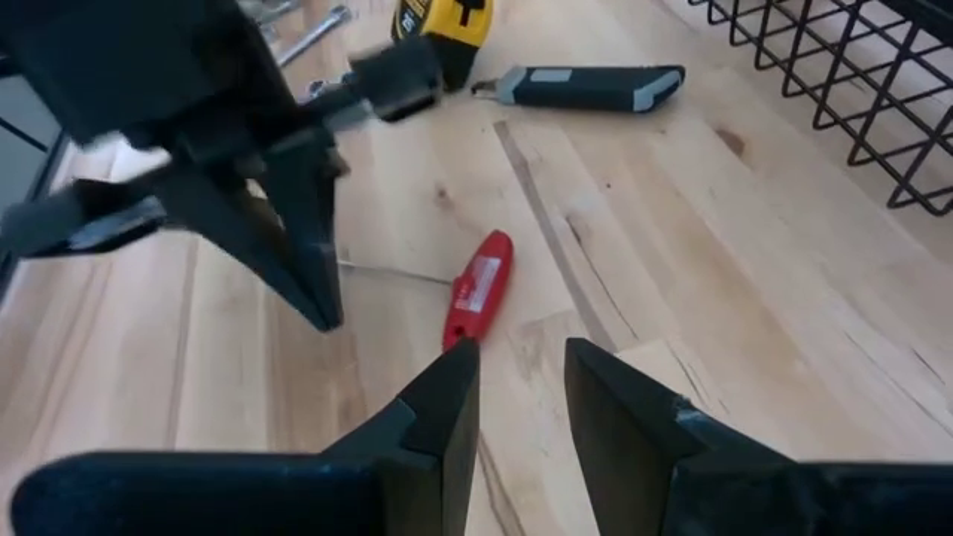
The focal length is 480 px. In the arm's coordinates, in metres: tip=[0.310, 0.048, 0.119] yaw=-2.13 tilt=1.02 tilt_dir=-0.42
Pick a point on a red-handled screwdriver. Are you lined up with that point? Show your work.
Red-handled screwdriver: pixel (477, 288)
Spot straight below the gripper: (567, 484)
Gap right in the image ≈ -0.036 m
Gap up in the image ≈ 0.097 m
Image right, in the arm's axes = (cos(yaw), sin(yaw)) = (cos(-2.13), sin(-2.13)) = (-0.531, -0.848)
Image up, in the arm's axes = (-sin(yaw), cos(yaw)) = (0.848, -0.531)
Move = gap right × image right + gap up × image up = -0.036 × (-0.531, -0.848) + 0.097 × (0.848, -0.531) = (0.101, -0.021) m
Goal = tip + move = (0.310, 0.048) + (0.101, -0.021) = (0.411, 0.027) m
Length of the move = √(0.101² + (-0.021)²) = 0.103 m
Lined up (within 0.02 m)? 0.103 ≥ 0.02, so no
